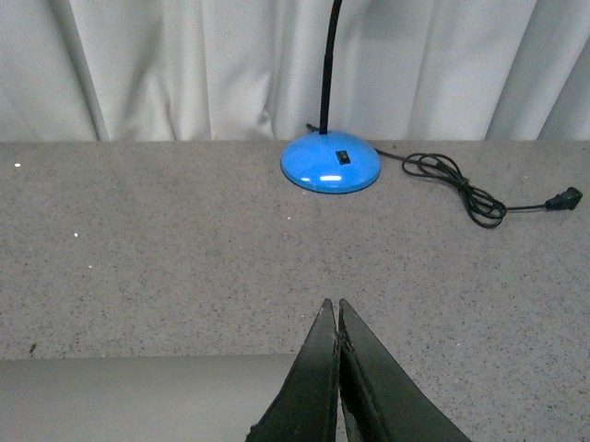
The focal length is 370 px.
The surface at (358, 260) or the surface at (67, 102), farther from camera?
The surface at (67, 102) is the more distant one.

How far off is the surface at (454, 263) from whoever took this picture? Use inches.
That's 15 inches.

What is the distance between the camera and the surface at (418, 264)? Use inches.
15 inches from the camera.

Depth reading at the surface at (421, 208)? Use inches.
18 inches, roughly.

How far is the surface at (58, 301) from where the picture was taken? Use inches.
Maybe 13 inches.

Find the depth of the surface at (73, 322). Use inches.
Estimated at 13 inches.

